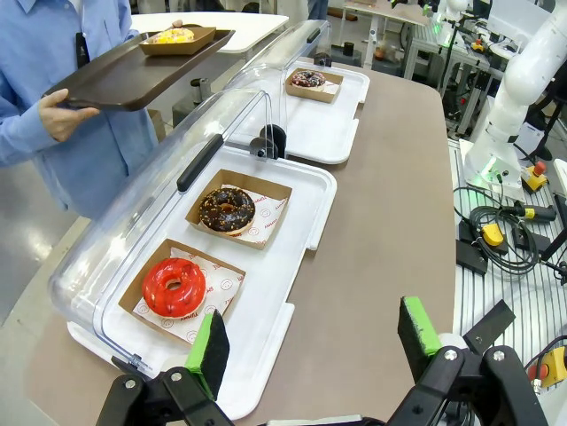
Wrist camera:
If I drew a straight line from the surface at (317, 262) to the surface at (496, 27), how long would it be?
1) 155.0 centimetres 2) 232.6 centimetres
2
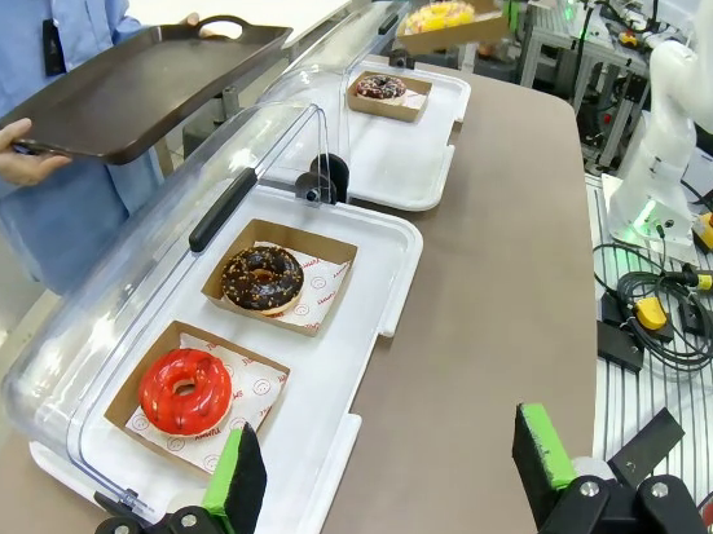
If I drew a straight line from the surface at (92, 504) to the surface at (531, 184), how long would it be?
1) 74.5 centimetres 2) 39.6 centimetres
1
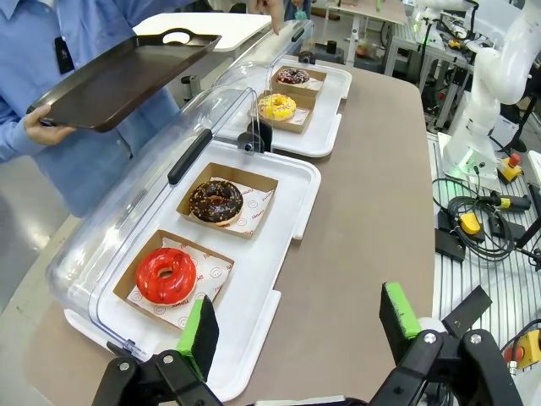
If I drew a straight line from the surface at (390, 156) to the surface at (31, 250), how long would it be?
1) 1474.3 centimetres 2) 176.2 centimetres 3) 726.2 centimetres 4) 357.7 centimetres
2
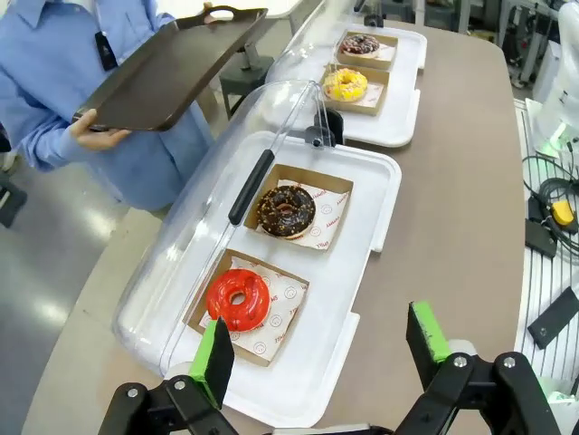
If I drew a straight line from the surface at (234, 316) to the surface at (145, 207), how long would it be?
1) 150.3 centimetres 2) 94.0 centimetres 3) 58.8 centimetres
3
